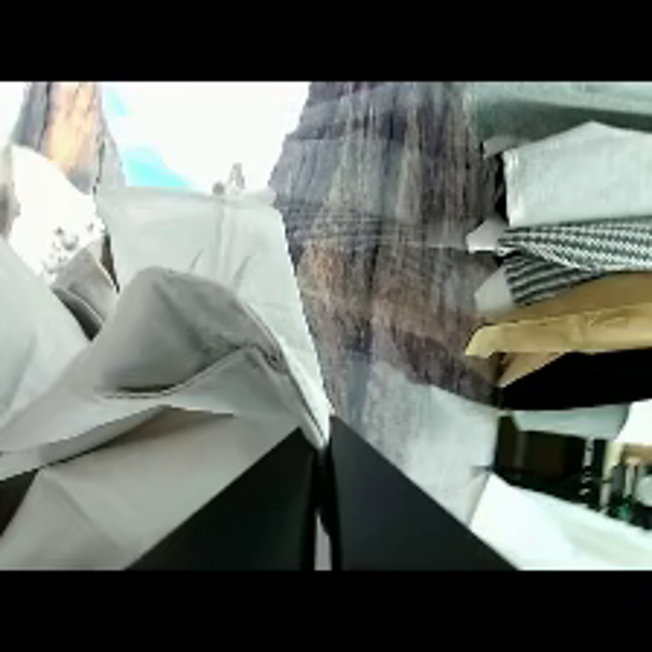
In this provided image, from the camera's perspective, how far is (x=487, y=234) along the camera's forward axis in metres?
0.999

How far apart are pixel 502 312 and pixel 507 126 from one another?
276 mm

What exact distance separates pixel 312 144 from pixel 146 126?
0.199 metres

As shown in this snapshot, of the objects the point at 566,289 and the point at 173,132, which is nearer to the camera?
the point at 173,132

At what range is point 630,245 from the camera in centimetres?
89.0

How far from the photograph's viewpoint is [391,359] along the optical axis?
2.566ft

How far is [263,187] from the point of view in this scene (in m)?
0.583

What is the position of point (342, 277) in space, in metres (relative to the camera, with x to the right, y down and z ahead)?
(0.036, -0.057, 0.689)

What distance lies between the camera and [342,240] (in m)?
0.686

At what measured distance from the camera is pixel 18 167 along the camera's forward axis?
40.2 centimetres

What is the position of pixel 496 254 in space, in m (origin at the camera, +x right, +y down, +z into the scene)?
(0.286, -0.122, 1.047)

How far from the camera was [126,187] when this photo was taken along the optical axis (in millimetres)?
464

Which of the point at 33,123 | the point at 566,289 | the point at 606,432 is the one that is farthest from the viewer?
the point at 606,432

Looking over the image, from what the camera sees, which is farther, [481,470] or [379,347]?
[481,470]

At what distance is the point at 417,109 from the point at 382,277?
0.207 m

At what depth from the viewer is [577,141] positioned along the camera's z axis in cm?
84.9

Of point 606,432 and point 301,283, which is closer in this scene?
point 301,283

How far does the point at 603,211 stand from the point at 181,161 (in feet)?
1.933

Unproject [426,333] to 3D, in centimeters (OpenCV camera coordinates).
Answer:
(14.9, -0.3, 85.8)

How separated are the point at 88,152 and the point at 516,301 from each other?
2.496 ft

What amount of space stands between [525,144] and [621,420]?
158.7 cm

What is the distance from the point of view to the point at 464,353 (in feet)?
3.179

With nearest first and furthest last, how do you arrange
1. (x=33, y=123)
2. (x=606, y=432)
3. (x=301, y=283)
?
(x=33, y=123) < (x=301, y=283) < (x=606, y=432)
